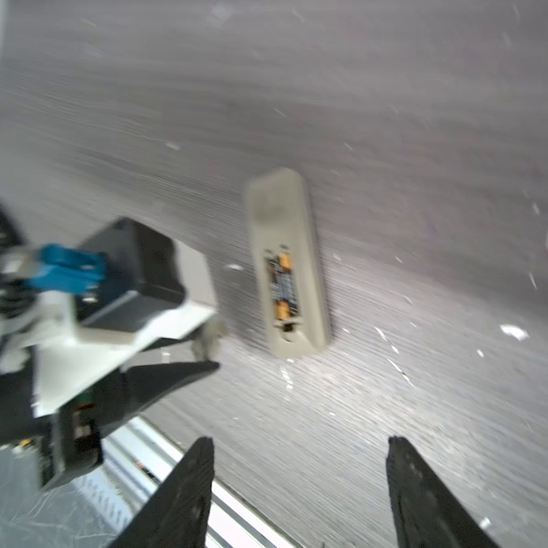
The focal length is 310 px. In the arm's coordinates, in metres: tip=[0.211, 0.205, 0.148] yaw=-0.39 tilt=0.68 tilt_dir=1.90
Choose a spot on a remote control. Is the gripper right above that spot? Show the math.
Remote control: at (287, 218)
Spot straight below the gripper: (391, 358)
Error right in the picture ≈ -0.069 m
Error up in the picture ≈ 0.095 m
Picture right, in the arm's axes = (cos(yaw), sin(yaw)) = (cos(-0.39), sin(-0.39)) = (0.925, -0.380)
Picture up, in the arm's axes = (-sin(yaw), cos(yaw)) = (0.380, 0.925)
Move = error right × picture right + error up × picture up = -0.069 × (0.925, -0.380) + 0.095 × (0.380, 0.925) = (-0.028, 0.114) m
New position = tip + move = (0.211, 0.205) + (-0.028, 0.114) = (0.183, 0.319) m
Length of the move = √((-0.028)² + 0.114²) = 0.117 m
Lined up (within 0.02 m)? 0.117 ≥ 0.02, so no
